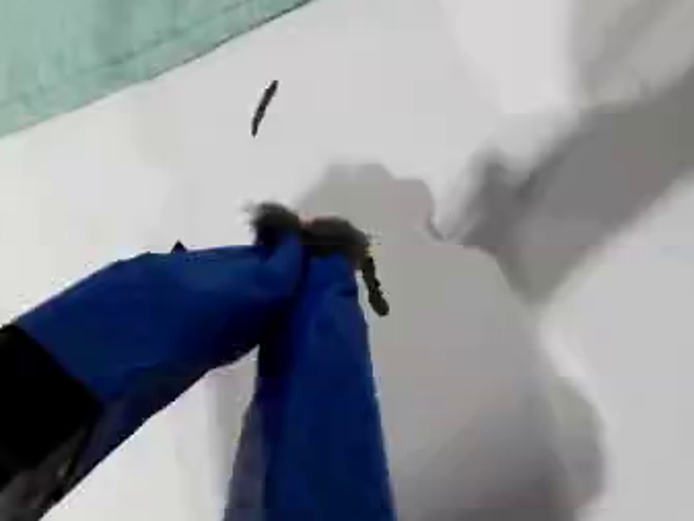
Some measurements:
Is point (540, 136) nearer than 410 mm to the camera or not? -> yep
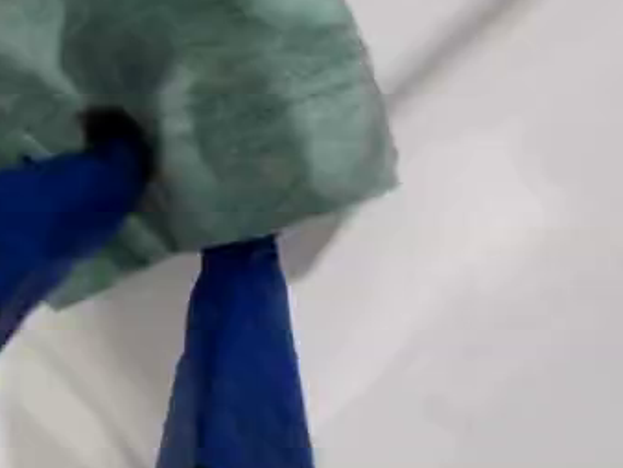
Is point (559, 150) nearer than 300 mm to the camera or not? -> yep
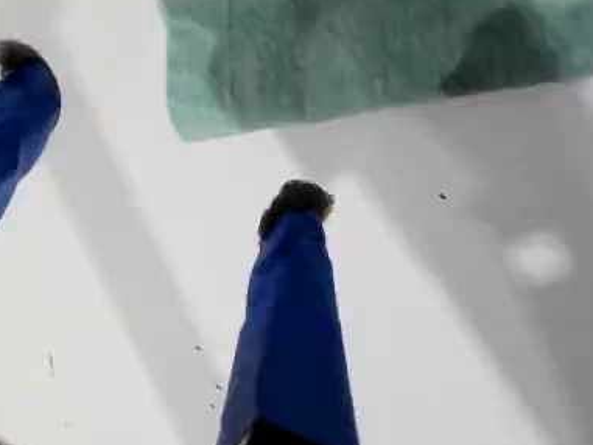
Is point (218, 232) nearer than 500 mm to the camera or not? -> yep
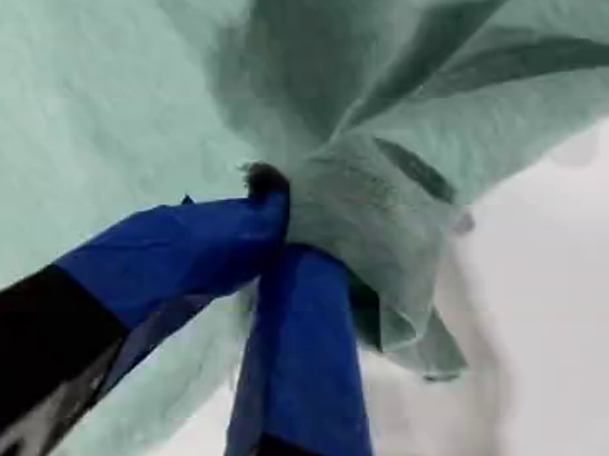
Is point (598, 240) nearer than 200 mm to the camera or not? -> nope
